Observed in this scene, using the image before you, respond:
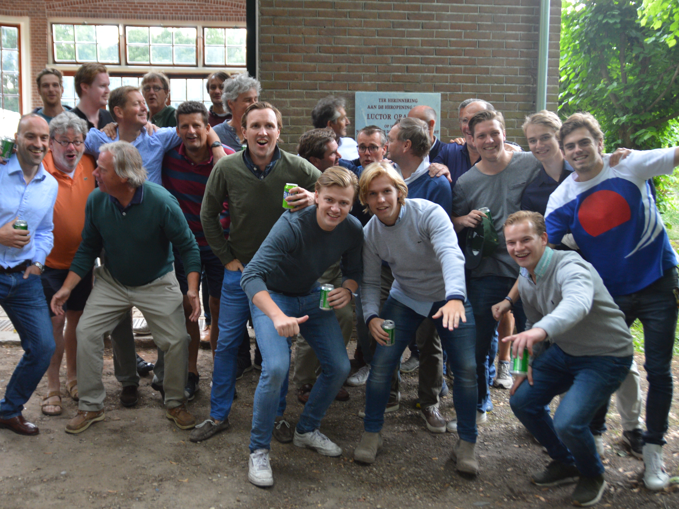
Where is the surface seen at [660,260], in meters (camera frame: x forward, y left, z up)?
(3.41, -1.73, -0.03)

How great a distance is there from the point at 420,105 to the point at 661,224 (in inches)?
123

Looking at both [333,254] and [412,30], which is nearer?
[333,254]

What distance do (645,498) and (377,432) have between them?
1486 millimetres

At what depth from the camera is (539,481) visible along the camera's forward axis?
138 inches

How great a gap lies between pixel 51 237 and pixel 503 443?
10.8ft

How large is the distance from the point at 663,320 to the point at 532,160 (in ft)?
4.07

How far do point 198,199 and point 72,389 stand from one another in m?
1.76

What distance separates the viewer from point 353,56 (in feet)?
20.9

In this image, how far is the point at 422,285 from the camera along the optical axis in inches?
144

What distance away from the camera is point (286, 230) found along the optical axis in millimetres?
3520

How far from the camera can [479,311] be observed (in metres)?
3.93

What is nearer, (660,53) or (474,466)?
(474,466)

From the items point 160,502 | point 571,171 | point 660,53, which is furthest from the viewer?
point 660,53

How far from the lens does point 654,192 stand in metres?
3.67

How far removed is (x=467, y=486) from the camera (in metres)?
3.53

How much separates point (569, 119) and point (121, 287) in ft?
9.81

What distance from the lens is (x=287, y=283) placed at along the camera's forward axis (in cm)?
364

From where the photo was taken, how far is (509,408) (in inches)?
184

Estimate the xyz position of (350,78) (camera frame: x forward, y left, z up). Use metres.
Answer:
(6.38, -0.11, 1.85)

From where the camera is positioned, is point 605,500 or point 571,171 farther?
point 571,171

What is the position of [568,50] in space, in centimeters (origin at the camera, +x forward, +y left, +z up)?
(1291, -473, 423)

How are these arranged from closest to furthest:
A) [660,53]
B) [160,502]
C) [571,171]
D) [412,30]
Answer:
[160,502] → [571,171] → [412,30] → [660,53]
